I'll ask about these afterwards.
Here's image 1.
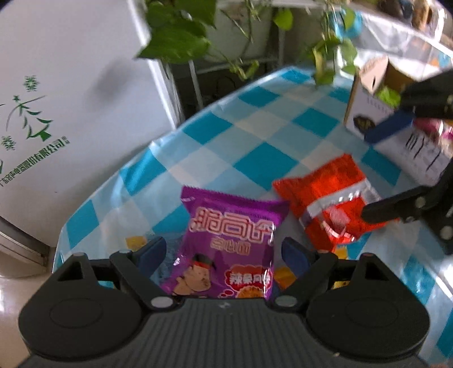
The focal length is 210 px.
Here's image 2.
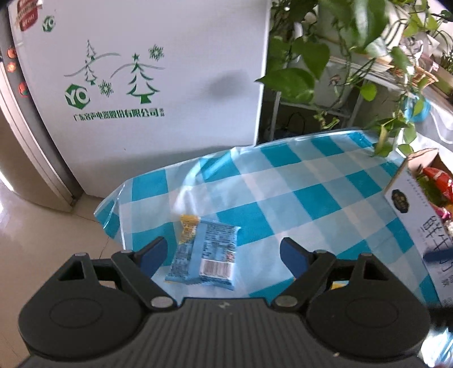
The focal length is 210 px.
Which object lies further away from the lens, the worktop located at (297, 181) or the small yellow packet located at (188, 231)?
The worktop.
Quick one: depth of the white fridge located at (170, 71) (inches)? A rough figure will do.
Approx. 10 in.
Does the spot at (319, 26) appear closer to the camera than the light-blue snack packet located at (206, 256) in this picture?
No.
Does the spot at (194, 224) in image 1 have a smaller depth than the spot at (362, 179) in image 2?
Yes.
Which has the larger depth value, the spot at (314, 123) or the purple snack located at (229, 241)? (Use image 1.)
The spot at (314, 123).
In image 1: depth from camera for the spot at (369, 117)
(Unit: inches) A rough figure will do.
Approx. 8 in.
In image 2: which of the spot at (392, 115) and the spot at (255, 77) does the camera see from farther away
The spot at (392, 115).
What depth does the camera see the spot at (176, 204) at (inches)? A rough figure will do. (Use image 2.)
Approx. 11 in.
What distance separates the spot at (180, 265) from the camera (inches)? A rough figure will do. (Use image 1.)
Approx. 5 in.
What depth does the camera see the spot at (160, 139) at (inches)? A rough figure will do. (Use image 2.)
Approx. 15 in.
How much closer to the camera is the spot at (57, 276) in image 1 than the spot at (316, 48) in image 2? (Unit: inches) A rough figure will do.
7 in.
